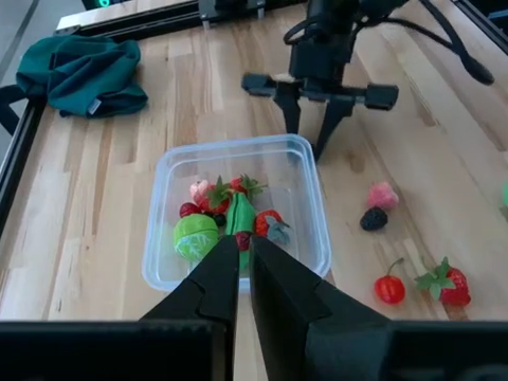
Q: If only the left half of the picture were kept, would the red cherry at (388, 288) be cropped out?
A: yes
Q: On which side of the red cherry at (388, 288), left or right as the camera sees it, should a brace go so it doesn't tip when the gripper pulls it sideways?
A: left
